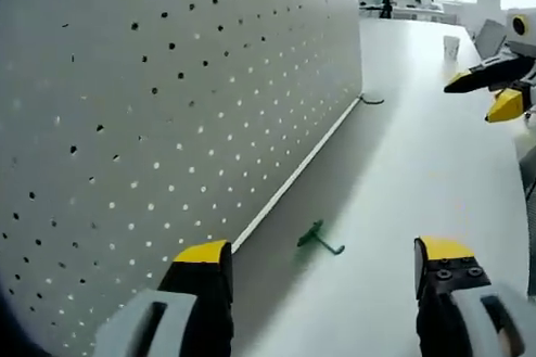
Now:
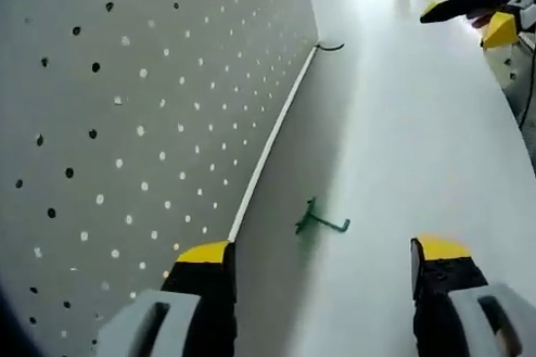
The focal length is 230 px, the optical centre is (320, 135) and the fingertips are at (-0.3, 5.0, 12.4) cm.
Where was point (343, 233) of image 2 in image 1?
[337, 256]
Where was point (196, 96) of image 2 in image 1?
[232, 128]
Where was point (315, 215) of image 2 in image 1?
[318, 236]
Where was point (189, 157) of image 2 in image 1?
[212, 177]
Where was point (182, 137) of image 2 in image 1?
[210, 160]
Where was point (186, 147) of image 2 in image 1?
[211, 168]
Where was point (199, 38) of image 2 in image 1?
[253, 77]
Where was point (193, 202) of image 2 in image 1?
[206, 213]
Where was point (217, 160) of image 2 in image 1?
[236, 185]
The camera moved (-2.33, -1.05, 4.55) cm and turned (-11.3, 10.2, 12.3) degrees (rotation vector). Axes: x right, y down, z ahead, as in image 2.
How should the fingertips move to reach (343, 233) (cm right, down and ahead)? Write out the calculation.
Match in image 1: (337, 256)
Lens distortion: too large to triangulate
Depth by eye ≈ 20.6 cm
Right of the camera ≈ 2.2 cm
Down from the camera ≈ 9.4 cm
From the fingertips = (right, down, depth) − fingertips = (2.2, 9.4, 20.6) − (-0.3, 5.0, 12.4) = (2.5, 4.4, 8.2) cm
Would the fingertips close on that exact spot? no
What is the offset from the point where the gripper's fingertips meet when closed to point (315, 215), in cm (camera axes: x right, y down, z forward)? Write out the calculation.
Match in image 1: (318, 236)
Lens distortion: too large to triangulate
Depth by eye ≈ 22.4 cm
Right of the camera ≈ -0.5 cm
Down from the camera ≈ 8.1 cm
From the fingertips = (right, down, depth) − fingertips = (-0.5, 8.1, 22.4) − (-0.3, 5.0, 12.4) = (-0.2, 3.1, 10.0) cm
Would the fingertips close on that exact spot? no
